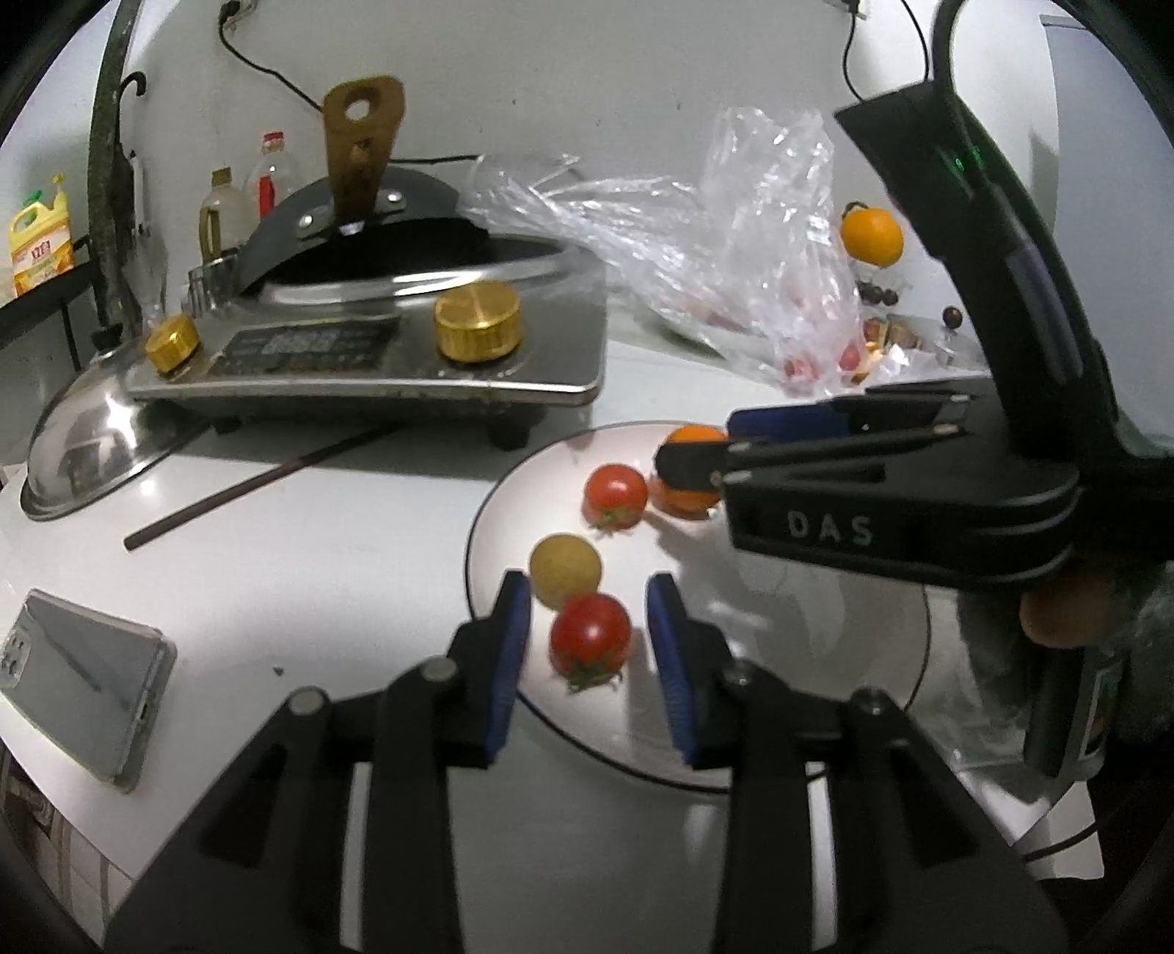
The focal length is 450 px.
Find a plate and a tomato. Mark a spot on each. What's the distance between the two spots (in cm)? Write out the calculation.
Plate: pixel (829, 630), depth: about 15.1 cm
Tomato: pixel (593, 627), depth: about 12.6 cm
Gap in the image plane: about 9.6 cm
Depth gap = 15.1 - 12.6 = 2.5 cm
Total distance = sqrt(gap in the image plane^2 + depth gap^2) = sqrt(9.6^2 + 2.5^2) = 9.9 cm
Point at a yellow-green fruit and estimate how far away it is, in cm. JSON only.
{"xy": [564, 564], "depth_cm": 14.9}
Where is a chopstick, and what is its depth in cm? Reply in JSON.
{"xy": [266, 478], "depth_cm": 21.5}
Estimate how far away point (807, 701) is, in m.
0.070
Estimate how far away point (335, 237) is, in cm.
28.4
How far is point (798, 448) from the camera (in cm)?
11.0
